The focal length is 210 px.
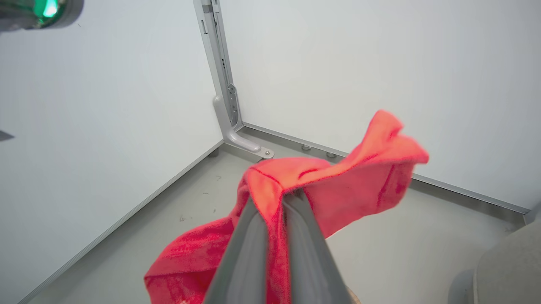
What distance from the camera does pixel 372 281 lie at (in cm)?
46.0

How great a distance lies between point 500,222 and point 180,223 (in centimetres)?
90.3

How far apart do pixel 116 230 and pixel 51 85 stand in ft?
1.463

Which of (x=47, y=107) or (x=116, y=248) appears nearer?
(x=47, y=107)

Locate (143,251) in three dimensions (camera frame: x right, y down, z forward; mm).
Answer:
(-344, 271, 552)

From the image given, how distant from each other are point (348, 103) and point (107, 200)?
0.672 meters

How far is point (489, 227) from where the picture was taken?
52.8 cm

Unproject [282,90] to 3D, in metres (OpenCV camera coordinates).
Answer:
(0.040, -0.201, 0.677)

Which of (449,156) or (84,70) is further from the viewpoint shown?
(449,156)

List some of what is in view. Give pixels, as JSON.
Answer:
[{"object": "red garment", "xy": [359, 177]}]

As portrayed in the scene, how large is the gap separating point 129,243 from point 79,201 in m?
0.203

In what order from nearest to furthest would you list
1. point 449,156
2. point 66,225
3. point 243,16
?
point 66,225, point 449,156, point 243,16

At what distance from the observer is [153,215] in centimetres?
63.9

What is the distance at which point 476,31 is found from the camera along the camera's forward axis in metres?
0.368

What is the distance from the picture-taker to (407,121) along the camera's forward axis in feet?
1.731

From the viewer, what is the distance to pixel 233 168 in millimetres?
774

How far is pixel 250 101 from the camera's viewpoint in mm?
780

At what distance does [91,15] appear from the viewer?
355 mm
